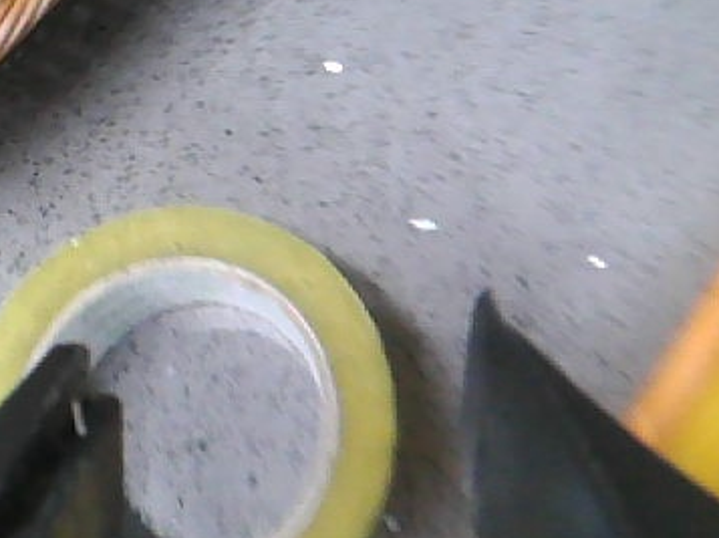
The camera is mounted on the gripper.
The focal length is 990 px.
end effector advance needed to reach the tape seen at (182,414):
15.0 centimeters
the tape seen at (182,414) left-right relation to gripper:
left
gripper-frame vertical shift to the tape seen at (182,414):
11.0 centimeters down
